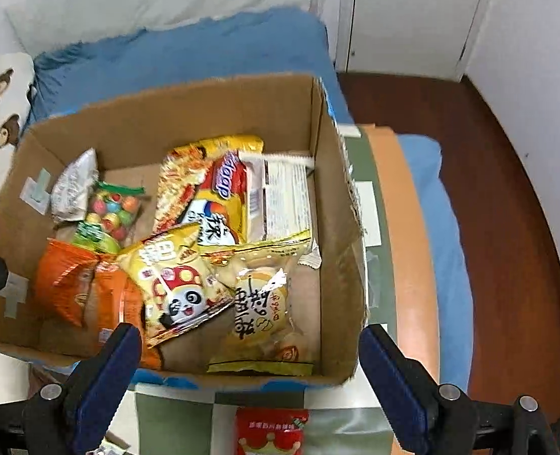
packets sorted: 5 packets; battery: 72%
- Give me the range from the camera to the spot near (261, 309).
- 225 mm
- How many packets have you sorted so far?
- 5 packets
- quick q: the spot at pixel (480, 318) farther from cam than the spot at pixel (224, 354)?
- Yes
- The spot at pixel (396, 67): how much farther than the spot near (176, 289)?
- 1410 mm
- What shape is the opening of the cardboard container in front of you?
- It is roughly rectangular.
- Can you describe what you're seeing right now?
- I see an open cardboard box holding colourful snack packets, with a red packet lying outside it and dark gripper fingers at the bottom of the view.
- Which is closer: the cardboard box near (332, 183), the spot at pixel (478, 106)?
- The cardboard box near (332, 183)
